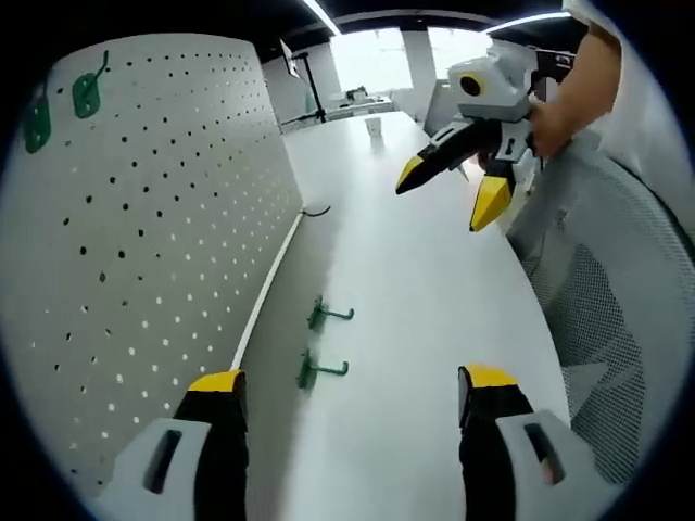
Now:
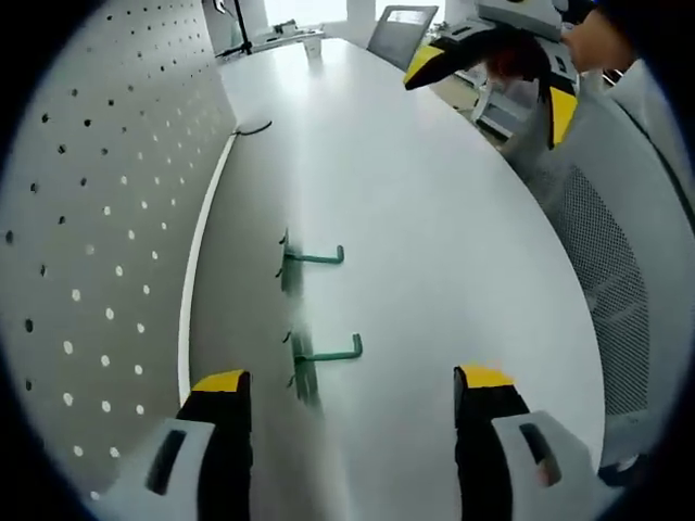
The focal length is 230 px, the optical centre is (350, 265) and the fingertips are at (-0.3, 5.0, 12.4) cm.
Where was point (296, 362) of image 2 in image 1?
[305, 370]
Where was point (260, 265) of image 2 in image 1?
[298, 313]
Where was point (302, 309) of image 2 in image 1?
[319, 344]
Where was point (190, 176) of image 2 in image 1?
[251, 243]
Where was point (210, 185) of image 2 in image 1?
[274, 261]
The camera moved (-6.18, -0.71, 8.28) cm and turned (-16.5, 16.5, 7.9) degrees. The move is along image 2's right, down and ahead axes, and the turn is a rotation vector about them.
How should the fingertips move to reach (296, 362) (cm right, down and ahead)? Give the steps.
Same point in image 1: (305, 370)
Lens distortion: too large to triangulate
Depth ≈ 12.8 cm
Right of the camera ≈ -3.2 cm
Down from the camera ≈ 5.9 cm
Offset = (right, down, depth) - fingertips = (-3.2, 5.9, 12.8) - (-0.3, 5.0, 12.4) = (-2.9, 0.9, 0.4) cm
Would closing now pinch that exact spot? maybe
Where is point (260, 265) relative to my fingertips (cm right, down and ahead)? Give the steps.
Same point in image 1: (298, 313)
Lens distortion: too large to triangulate
Depth ≈ 16.5 cm
Right of the camera ≈ -6.8 cm
Down from the camera ≈ 0.0 cm
Offset = (right, down, depth) - fingertips = (-6.8, 0.0, 16.5) - (-0.3, 5.0, 12.4) = (-6.5, -5.0, 4.1) cm
Would closing now pinch that exact spot? no
